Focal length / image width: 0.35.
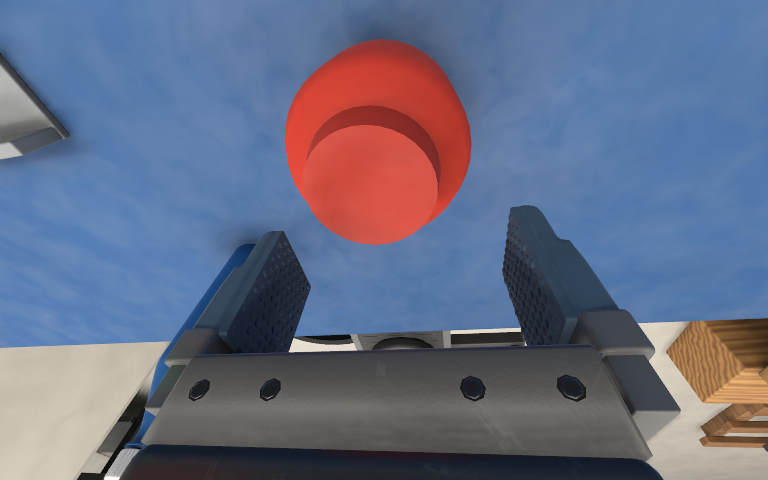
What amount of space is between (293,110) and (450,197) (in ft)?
0.321

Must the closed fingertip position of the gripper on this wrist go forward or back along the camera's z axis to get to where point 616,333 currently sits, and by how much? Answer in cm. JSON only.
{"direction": "back", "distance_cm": 6.6}

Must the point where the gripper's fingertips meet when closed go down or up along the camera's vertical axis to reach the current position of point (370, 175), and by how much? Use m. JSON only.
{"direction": "up", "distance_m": 0.036}

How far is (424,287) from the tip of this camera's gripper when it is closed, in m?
0.256

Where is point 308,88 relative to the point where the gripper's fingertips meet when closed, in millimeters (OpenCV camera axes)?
(-43, -80, 11)

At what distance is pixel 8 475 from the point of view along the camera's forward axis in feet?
4.916

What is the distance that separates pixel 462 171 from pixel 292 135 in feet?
0.308

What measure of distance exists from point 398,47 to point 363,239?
104 millimetres

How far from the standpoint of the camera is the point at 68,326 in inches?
19.85

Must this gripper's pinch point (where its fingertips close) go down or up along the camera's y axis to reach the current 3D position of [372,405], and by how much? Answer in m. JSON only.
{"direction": "down", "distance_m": 0.027}

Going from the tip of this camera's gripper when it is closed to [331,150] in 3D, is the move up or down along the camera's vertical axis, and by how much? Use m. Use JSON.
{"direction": "up", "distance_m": 0.046}

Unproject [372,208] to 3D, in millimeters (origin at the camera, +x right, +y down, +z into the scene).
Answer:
(-6, -16, 147)

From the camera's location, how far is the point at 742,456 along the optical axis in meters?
3.258

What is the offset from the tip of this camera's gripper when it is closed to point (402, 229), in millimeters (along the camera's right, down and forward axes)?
(4, -11, 23)

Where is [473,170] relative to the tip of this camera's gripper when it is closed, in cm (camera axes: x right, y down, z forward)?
(7.8, -7.0, 13.7)

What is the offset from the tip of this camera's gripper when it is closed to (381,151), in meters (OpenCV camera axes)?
(-0.007, -0.045, -0.004)

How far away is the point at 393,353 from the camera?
65mm

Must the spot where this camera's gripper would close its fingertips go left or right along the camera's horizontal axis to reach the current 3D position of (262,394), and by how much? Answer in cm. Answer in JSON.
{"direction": "left", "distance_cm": 3.2}

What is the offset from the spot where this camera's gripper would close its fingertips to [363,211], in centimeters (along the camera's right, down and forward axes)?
(-1.6, -2.0, 1.7)

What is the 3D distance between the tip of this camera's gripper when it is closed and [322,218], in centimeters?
4.7
